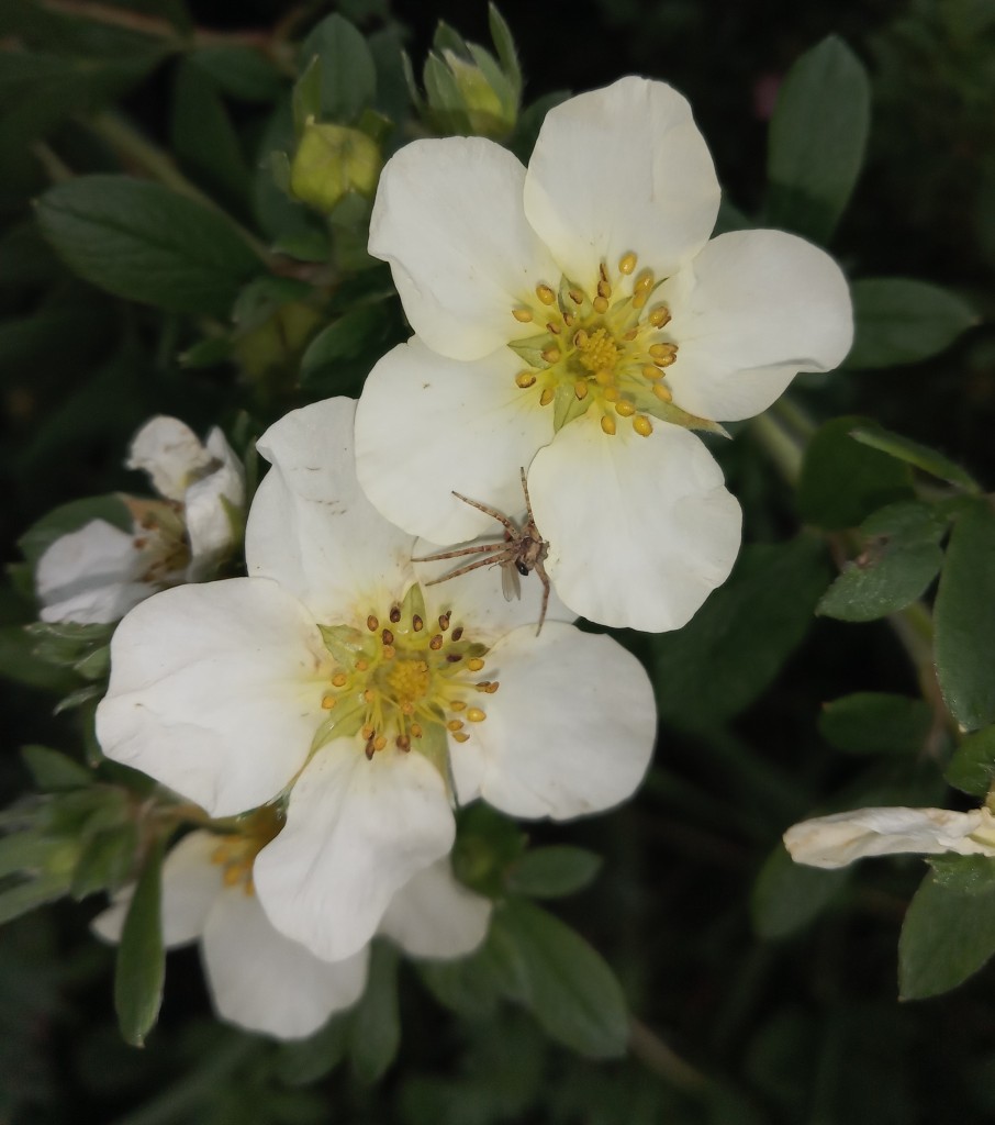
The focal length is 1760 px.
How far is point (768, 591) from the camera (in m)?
0.12
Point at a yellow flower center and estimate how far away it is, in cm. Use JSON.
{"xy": [601, 349], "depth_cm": 10.6}
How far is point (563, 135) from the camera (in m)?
0.10
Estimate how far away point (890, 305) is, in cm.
12.5
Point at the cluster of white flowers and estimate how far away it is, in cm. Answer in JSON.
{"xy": [431, 456], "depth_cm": 10.1}
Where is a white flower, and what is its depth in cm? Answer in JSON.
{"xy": [362, 695], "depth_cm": 10.9}
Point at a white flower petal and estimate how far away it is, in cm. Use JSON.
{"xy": [216, 691], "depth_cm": 10.2}
